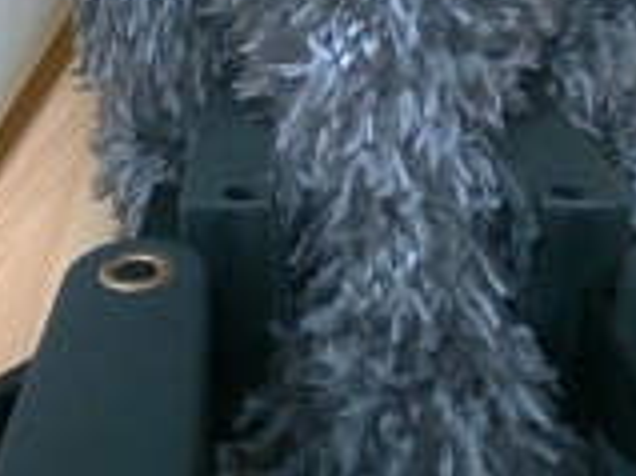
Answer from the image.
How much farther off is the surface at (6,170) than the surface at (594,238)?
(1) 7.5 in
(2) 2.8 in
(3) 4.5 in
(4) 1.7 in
2
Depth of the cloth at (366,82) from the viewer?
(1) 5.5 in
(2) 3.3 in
2
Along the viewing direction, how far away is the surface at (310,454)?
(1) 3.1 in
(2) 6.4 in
1
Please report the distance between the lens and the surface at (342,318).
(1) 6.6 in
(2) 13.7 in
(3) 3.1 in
3
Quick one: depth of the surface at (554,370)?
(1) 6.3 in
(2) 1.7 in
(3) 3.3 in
3
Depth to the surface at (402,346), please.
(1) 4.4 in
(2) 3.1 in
2
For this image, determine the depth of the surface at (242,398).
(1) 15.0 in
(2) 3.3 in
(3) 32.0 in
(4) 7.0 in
2
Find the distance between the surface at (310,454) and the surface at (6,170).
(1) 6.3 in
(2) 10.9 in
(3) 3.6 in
3
